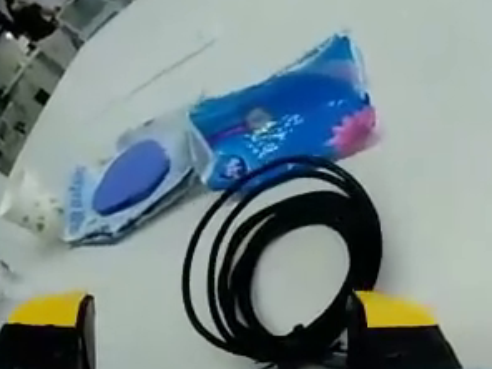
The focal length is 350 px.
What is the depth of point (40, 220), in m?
0.38
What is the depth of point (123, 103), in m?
0.52
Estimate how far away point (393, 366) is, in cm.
6.3
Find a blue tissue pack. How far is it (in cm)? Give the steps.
Location: (311, 110)
Opposite edges: (196, 167), (366, 83)
Apparent size = sqrt((366 - 196)^2 + (167 - 83)^2) = 190 px
Real size: about 13.4 cm
Distance = focal length * real size / apparent size = 350 * 13.4 / 190 = 24.7 cm
